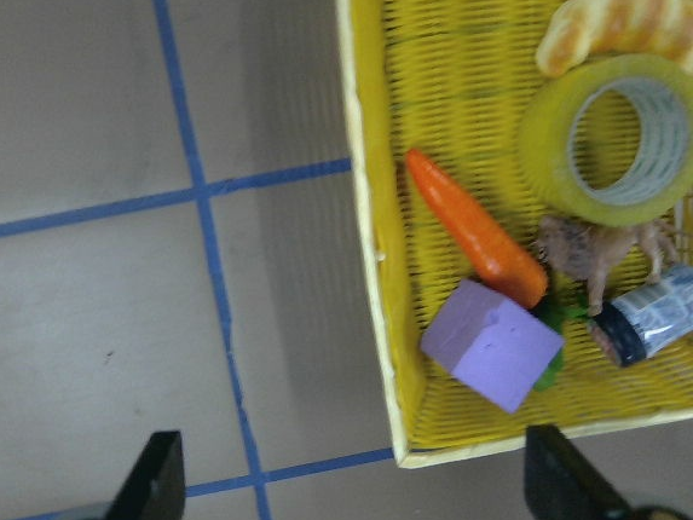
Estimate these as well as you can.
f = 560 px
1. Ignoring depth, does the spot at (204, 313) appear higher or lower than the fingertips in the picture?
The spot at (204, 313) is higher in the picture.
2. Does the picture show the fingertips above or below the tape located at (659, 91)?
In the picture, the fingertips are below the tape located at (659, 91).
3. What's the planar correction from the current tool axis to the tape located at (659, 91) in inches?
It needs 8.5 in right and 5.2 in up.
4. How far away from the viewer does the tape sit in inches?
I'd say 14.4 in.
